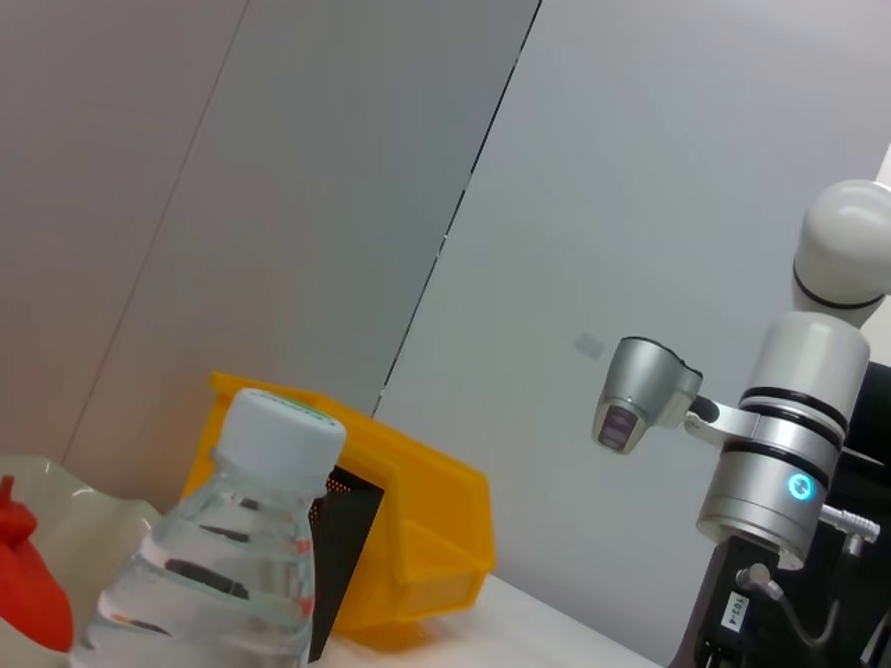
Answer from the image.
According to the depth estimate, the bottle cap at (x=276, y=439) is 21 cm from the camera.
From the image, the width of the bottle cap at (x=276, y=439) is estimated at 3 cm.
